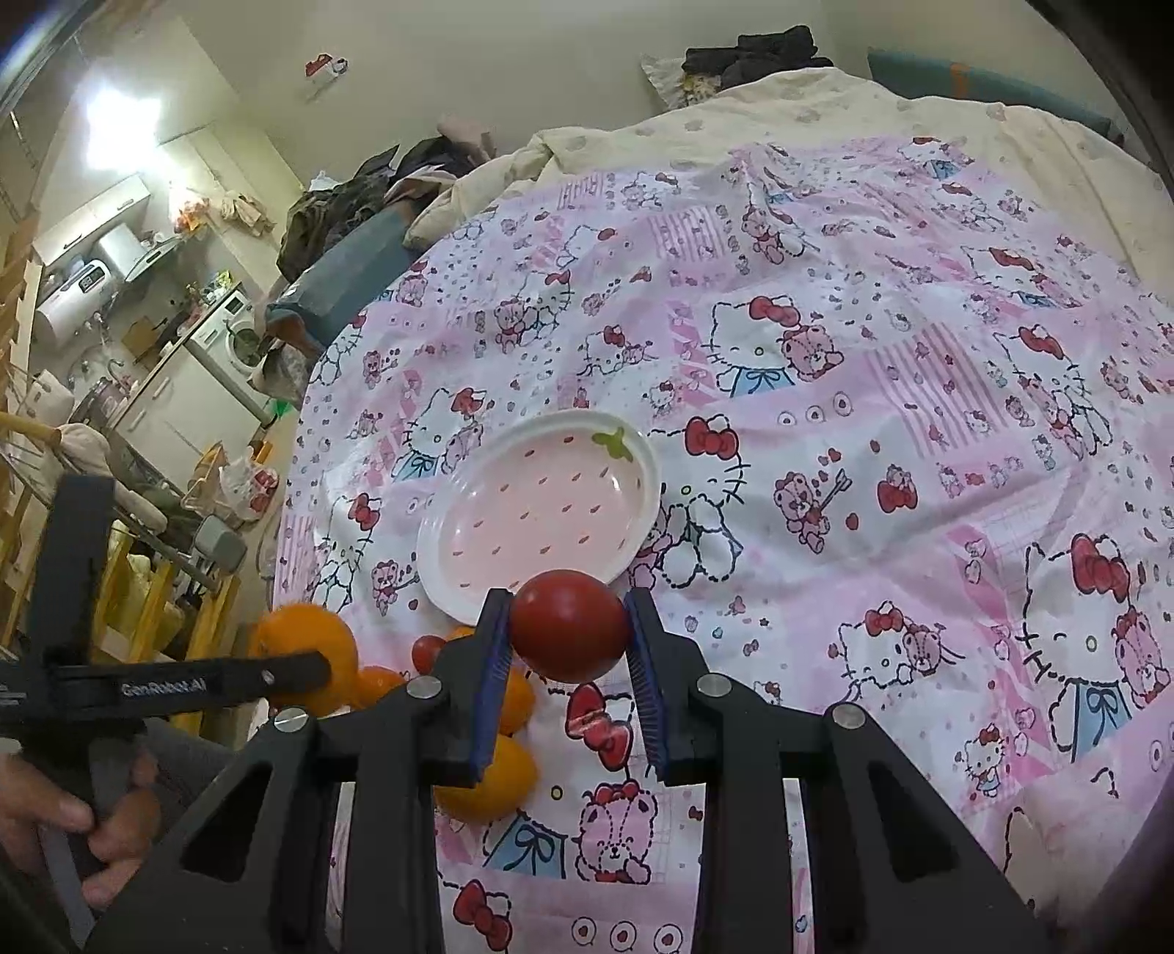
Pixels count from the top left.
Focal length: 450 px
is the red tomato @ (x=569, y=624) closer to the camera than the pink strawberry plate @ (x=564, y=492) or farther? one word please
closer
Check this for me: is the red tomato @ (x=569, y=624) wider than 1 centimetre? (Y/N)
Y
